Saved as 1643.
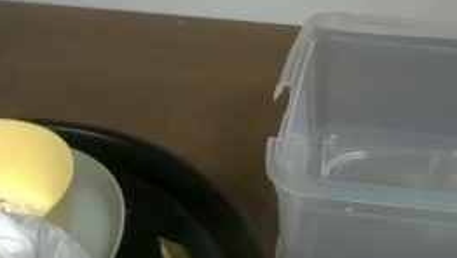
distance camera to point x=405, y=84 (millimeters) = 388
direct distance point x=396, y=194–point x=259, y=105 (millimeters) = 272
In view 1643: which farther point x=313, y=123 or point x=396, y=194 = point x=313, y=123
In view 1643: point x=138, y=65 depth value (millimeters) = 553
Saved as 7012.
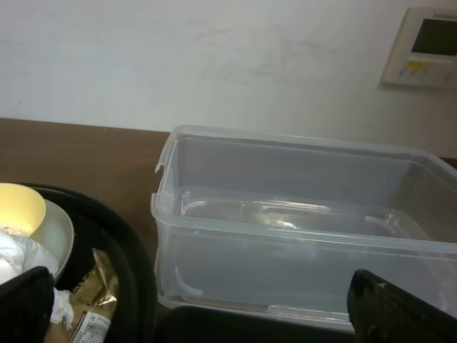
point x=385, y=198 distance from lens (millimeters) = 452
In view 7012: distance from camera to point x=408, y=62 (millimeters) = 597
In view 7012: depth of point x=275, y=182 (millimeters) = 429
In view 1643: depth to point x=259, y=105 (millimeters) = 485
